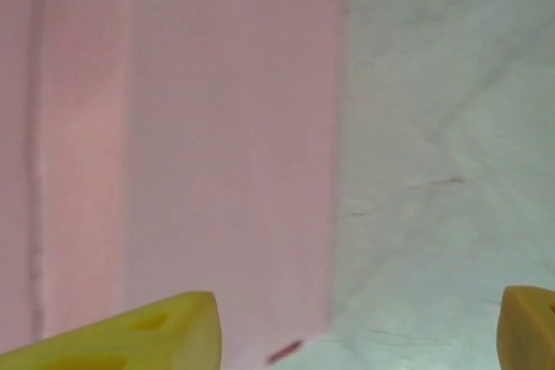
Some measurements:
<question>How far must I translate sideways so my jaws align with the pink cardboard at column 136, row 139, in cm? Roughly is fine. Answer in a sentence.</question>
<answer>For the fingers to line up with the pink cardboard at column 136, row 139, the hand should shift 6 centimetres left.</answer>
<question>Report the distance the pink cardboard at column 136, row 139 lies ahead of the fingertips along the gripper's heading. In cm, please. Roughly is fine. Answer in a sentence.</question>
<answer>Along the gripper's pointing direction, the pink cardboard at column 136, row 139 lies ahead of the fingertips by 7 centimetres.</answer>
